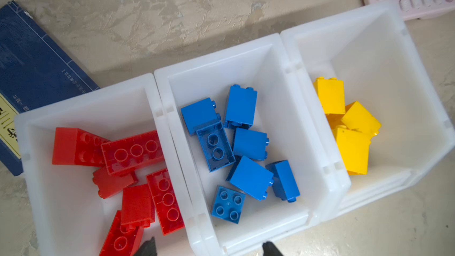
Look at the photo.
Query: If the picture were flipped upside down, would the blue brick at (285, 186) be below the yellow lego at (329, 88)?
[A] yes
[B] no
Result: B
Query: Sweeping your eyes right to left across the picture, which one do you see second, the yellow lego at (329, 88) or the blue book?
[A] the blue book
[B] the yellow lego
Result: A
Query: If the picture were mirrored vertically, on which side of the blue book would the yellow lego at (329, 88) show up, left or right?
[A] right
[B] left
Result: A
